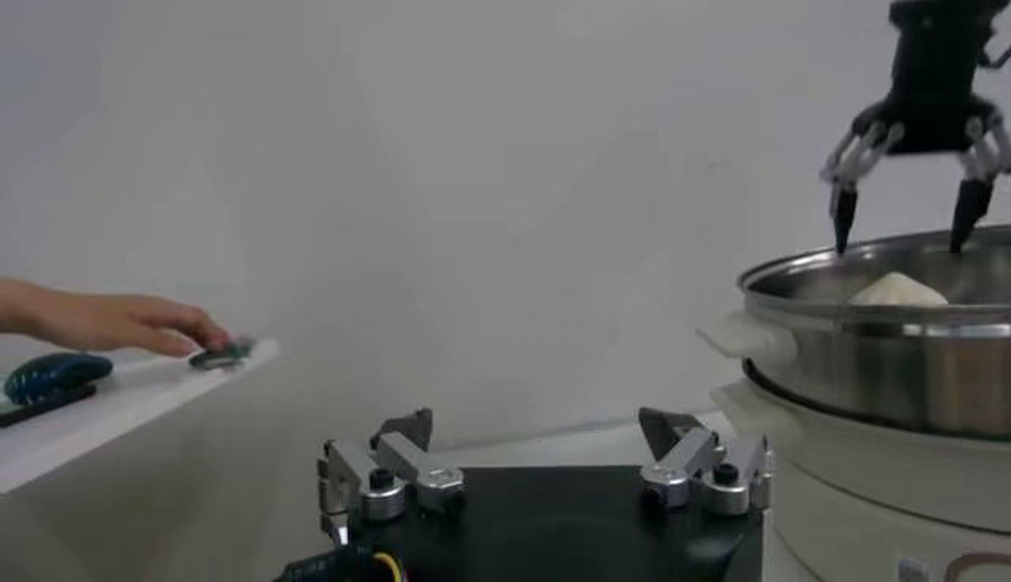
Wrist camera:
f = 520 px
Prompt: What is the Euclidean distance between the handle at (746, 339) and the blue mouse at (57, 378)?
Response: It's about 628 millimeters.

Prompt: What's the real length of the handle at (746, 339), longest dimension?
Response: Roughly 70 millimeters at its longest.

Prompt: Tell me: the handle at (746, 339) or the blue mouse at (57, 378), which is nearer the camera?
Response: The handle is nearer.

